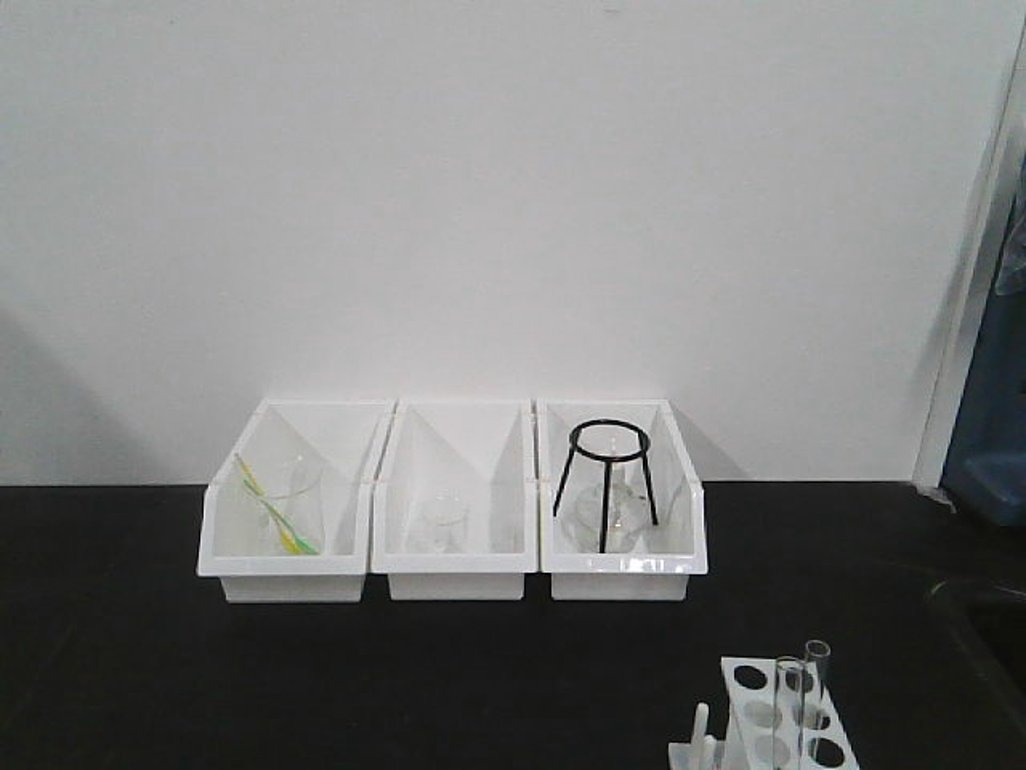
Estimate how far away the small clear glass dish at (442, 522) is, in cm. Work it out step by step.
Endpoints: (419, 522), (464, 522)
Physical span ≈ 4.9 cm
Apparent span = 464 - 419 = 45 px
Focal length ≈ 790 px
Distance from the camera = focal length * physical span / apparent span = 790 * 4.9 / 45 = 86.0 cm
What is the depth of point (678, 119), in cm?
79.3
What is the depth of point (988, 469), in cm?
89.8
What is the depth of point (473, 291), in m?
0.86
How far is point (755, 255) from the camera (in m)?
0.85
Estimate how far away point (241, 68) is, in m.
0.77
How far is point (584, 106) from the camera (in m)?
0.78
